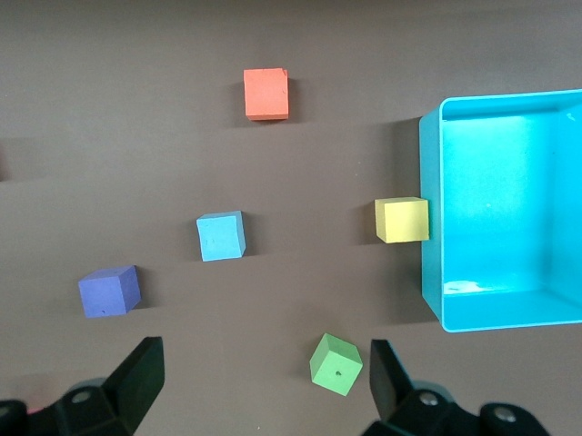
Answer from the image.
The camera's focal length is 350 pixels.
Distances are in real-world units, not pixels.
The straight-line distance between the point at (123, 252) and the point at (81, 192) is 12 centimeters.
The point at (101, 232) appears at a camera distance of 57 centimeters.
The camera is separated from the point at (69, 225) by 57 centimeters.
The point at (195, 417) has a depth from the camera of 62 centimeters.
